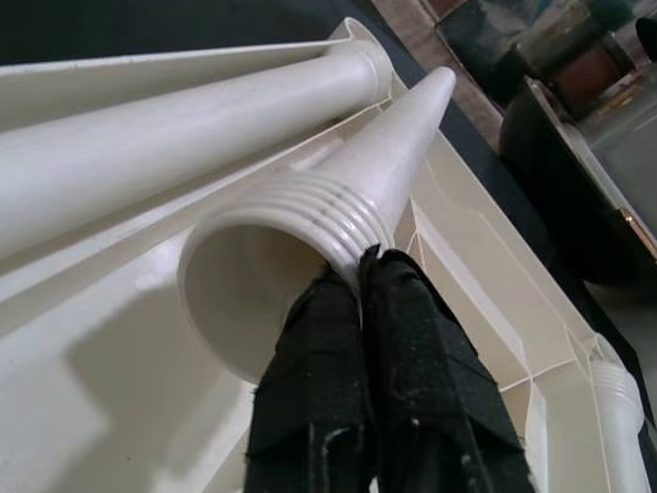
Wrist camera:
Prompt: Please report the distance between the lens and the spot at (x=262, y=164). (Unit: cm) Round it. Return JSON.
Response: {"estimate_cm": 22}

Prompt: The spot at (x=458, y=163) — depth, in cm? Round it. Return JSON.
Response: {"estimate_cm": 40}

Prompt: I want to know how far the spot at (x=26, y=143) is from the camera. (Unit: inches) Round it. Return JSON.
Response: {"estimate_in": 5}

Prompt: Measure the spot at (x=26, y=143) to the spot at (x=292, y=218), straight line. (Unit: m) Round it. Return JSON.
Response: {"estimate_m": 0.08}

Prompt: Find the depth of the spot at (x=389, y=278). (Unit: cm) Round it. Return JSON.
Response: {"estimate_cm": 8}

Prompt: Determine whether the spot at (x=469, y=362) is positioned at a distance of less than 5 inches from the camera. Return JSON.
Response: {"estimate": true}

